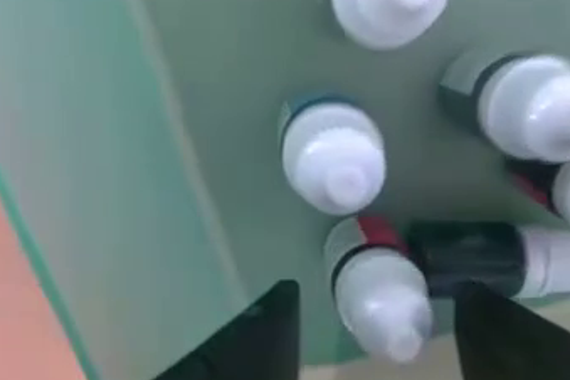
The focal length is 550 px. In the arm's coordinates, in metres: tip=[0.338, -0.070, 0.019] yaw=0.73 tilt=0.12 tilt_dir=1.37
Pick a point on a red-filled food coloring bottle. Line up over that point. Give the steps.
Red-filled food coloring bottle: pixel (379, 291)
Spot straight below the gripper: (367, 315)
Gap right in the picture ≈ 0.001 m
Gap up in the picture ≈ 0.009 m
Picture right, in the arm's axes = (cos(yaw), sin(yaw)) = (cos(0.73), sin(0.73)) = (0.745, 0.667)
Picture up, in the arm's axes = (-sin(yaw), cos(yaw)) = (-0.667, 0.745)
Move = gap right * picture right + gap up * picture up = 0.001 * (0.745, 0.667) + 0.009 * (-0.667, 0.745) = (-0.005, 0.007) m
New position = tip + move = (0.338, -0.070) + (-0.005, 0.007) = (0.333, -0.063) m
Length of the move = sqrt((-0.005)^2 + 0.007^2) = 0.009 m
Lined up already (within 0.02 m)? 0.009 < 0.02, so yes
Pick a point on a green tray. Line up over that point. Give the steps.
Green tray: pixel (167, 174)
Spot straight below the gripper: (367, 315)
Gap right in the picture ≈ -0.043 m
Gap up in the picture ≈ 0.024 m
Picture right, in the arm's axes = (cos(yaw), sin(yaw)) = (cos(0.73), sin(0.73)) = (0.745, 0.667)
Picture up, in the arm's axes = (-sin(yaw), cos(yaw)) = (-0.667, 0.745)
Move = gap right * picture right + gap up * picture up = -0.043 * (0.745, 0.667) + 0.024 * (-0.667, 0.745) = (-0.048, -0.011) m
New position = tip + move = (0.338, -0.070) + (-0.048, -0.011) = (0.290, -0.081) m
Length of the move = sqrt((-0.048)^2 + (-0.011)^2) = 0.049 m
Lined up already (within 0.02 m)? 0.049 >= 0.02, so no
